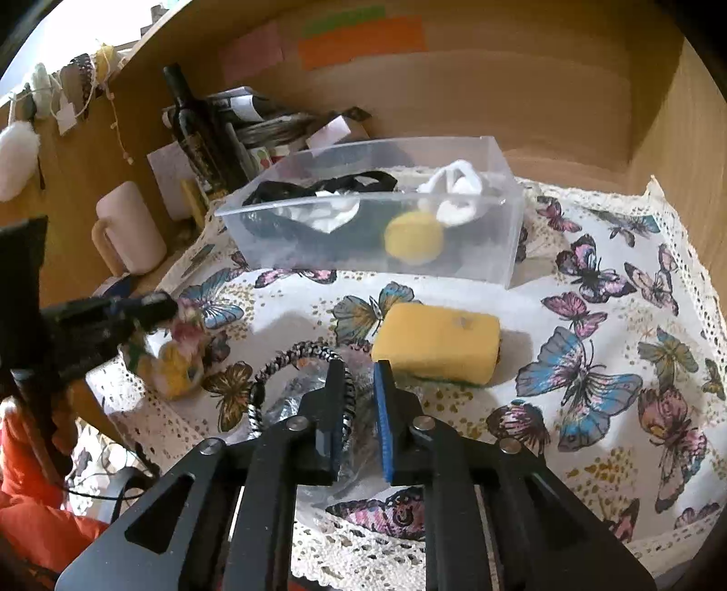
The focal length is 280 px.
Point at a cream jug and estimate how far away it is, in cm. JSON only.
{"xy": [131, 227], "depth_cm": 32.2}
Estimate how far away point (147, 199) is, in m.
0.363
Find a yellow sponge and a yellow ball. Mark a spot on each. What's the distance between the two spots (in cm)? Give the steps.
Yellow sponge: pixel (436, 345), depth ≈ 13.5 cm
Yellow ball: pixel (414, 236), depth ≈ 19.5 cm
Difference across the image ≈ 6.9 cm
Depth difference = 19.5 − 13.5 = 6.0 cm
Distance = √(difference across the image² + depth difference²) = √(6.9² + 6.0²) = 9.1 cm
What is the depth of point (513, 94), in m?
0.267
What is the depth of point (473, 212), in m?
0.163
